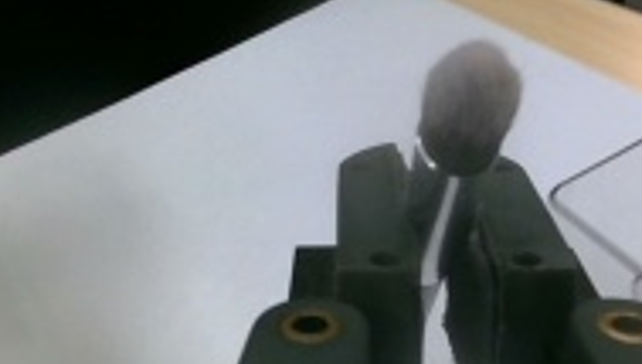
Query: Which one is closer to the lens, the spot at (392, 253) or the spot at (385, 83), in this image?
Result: The spot at (392, 253).
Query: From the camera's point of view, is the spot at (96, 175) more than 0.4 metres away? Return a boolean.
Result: True
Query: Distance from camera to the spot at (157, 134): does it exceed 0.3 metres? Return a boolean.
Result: True
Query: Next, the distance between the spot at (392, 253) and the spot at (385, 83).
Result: Approximately 0.439 metres.
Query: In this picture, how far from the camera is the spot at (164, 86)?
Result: Approximately 0.593 metres.
